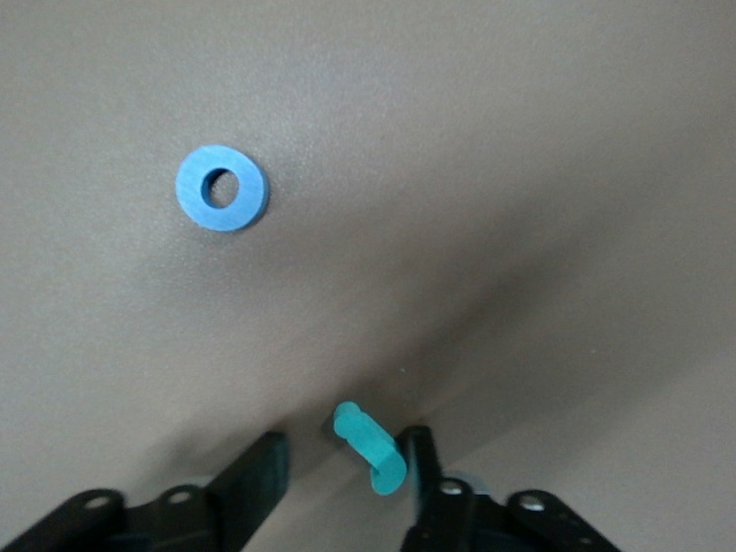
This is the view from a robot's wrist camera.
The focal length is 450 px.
(1) How far back from the lens is the spot at pixel x=481, y=197? A rough figure will do.
Solution: ~144 mm
(2) What's the camera depth reading for the spot at pixel x=285, y=468? A rough figure will do.
Solution: ~151 mm
(3) Tell me the distance between the camera and the spot at pixel x=541, y=69. A rough figure will do.
Solution: ~139 mm
(4) The spot at pixel x=303, y=205 is how far from the camera? A rough figure will do.
Solution: ~139 mm
